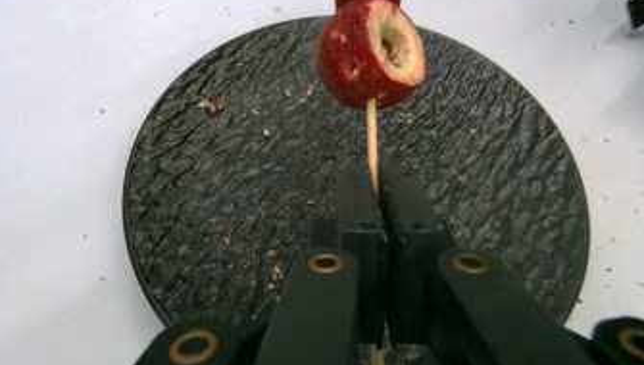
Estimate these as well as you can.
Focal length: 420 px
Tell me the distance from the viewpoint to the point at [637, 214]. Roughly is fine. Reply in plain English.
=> Looks like 21 cm.
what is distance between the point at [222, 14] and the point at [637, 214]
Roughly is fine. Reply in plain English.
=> Estimated: 27 cm.
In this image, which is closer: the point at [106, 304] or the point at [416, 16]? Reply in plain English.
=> The point at [106, 304].
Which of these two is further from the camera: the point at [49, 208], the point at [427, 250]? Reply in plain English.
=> The point at [49, 208] is deeper.
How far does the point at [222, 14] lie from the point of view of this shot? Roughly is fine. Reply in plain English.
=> Looks like 28 cm.
